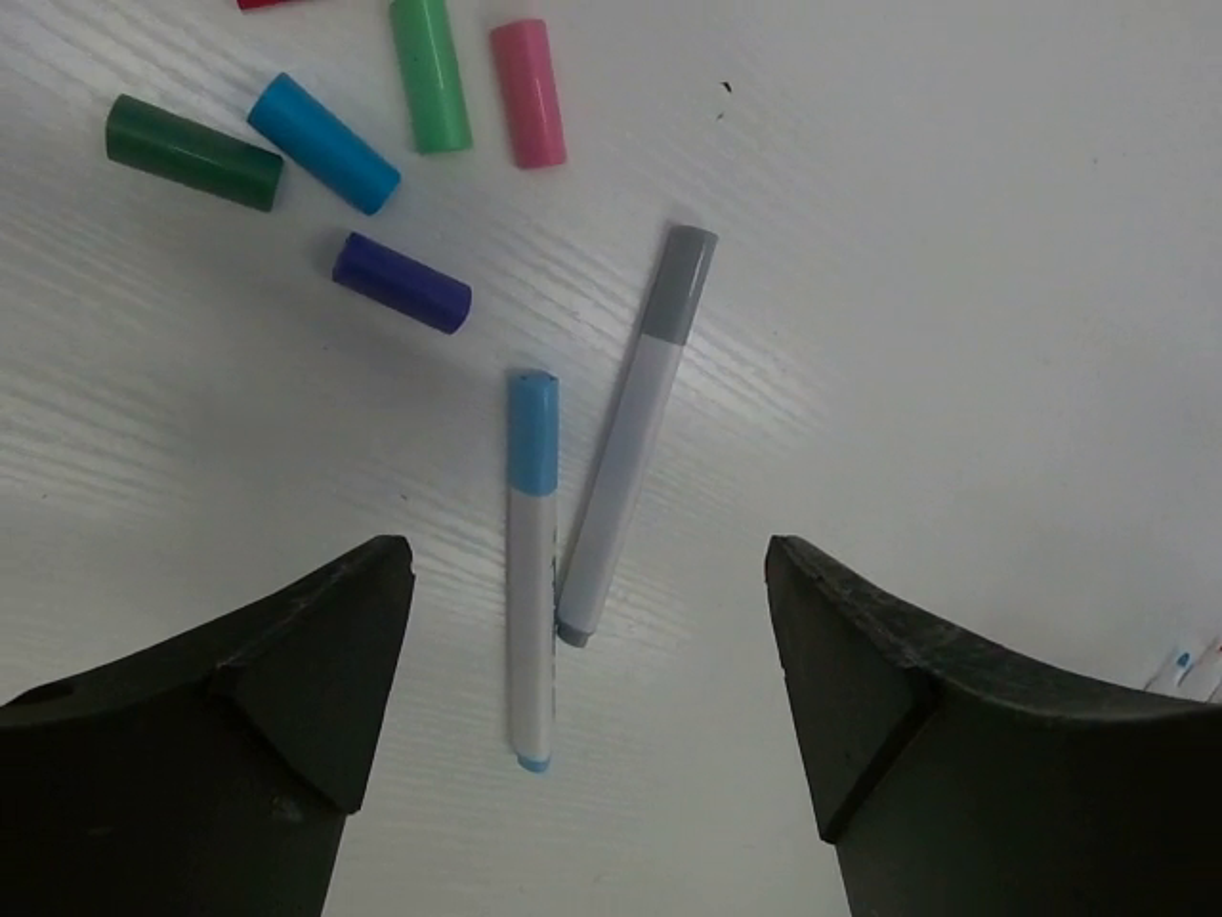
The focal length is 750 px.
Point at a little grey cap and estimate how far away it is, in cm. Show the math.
Position in the image: (690, 249)
Opposite edges: (661, 339), (696, 228)
Size in pixels = sqrt((696 - 661)^2 + (339 - 228)^2) = 116 px
True size: about 3.0 cm
Distance = focal length * true size / size in pixels = 750 * 3.0 / 116 = 19.4 cm
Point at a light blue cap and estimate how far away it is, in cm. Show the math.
Position in the image: (531, 390)
Opposite edges: (534, 371), (534, 495)
Size in pixels = 495 - 371 = 124 px
True size: about 3.3 cm
Distance = focal length * true size / size in pixels = 750 * 3.3 / 124 = 20.0 cm
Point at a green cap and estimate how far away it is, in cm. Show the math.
Position in the image: (155, 142)
Opposite edges: (183, 182), (202, 126)
Size in pixels = sqrt((202 - 183)^2 + (182 - 126)^2) = 59 px
True size: about 1.2 cm
Distance = focal length * true size / size in pixels = 750 * 1.2 / 59 = 15.3 cm
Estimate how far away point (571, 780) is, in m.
0.25
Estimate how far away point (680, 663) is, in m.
0.25
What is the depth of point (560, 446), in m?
0.21
